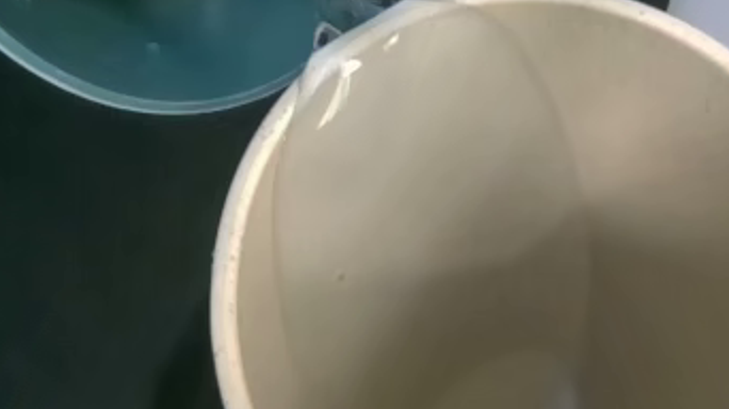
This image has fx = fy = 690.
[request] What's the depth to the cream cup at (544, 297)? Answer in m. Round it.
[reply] 0.12 metres.
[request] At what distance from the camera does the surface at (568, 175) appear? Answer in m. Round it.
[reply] 0.11 metres.
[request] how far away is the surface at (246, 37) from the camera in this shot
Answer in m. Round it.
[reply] 0.14 metres.
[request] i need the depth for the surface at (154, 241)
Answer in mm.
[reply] 244 millimetres.
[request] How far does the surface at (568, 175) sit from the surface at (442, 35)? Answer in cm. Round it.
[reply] 3 centimetres.
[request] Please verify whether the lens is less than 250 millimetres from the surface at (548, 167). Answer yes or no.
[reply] Yes.
